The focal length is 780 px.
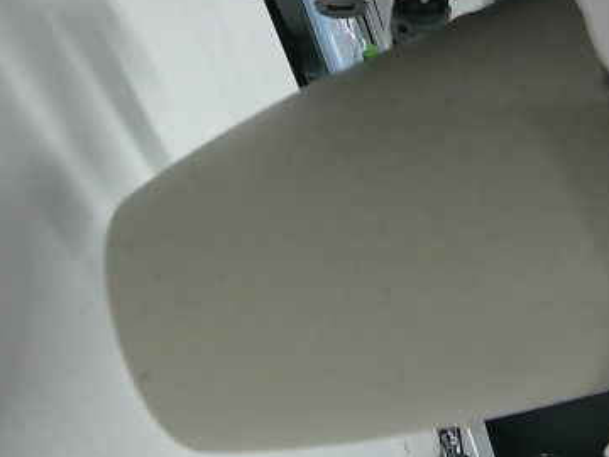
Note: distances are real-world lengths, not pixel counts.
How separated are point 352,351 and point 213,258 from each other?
0.089 ft

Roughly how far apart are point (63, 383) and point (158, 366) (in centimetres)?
8.2

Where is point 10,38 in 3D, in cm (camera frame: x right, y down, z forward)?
(-8.2, -5.3, 21.8)

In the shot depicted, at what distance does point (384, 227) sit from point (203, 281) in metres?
0.03

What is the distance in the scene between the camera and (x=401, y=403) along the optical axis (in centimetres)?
12.5

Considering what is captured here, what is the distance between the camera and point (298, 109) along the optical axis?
0.13m

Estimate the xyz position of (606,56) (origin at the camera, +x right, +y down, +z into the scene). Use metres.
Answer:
(0.032, -0.018, 0.080)

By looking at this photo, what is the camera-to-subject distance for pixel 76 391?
0.21m

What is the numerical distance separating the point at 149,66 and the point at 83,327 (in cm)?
12.5

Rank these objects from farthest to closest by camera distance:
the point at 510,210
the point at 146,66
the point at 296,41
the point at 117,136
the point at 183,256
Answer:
the point at 296,41, the point at 146,66, the point at 117,136, the point at 183,256, the point at 510,210

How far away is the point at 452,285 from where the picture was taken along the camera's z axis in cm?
11.1

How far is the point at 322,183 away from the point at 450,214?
2.1 centimetres

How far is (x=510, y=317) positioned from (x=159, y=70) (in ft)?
0.78

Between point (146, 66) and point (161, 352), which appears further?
point (146, 66)

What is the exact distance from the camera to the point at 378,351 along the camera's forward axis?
120 mm

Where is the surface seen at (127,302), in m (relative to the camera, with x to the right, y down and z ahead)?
(-0.030, 0.013, 0.138)

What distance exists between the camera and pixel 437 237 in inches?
4.36

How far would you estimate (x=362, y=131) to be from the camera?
0.12 m

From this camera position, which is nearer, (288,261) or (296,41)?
(288,261)

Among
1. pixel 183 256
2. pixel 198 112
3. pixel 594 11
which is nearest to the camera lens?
pixel 594 11

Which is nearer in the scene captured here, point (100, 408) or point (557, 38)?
point (557, 38)

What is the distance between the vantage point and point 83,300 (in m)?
0.23

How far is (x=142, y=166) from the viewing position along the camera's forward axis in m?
0.28
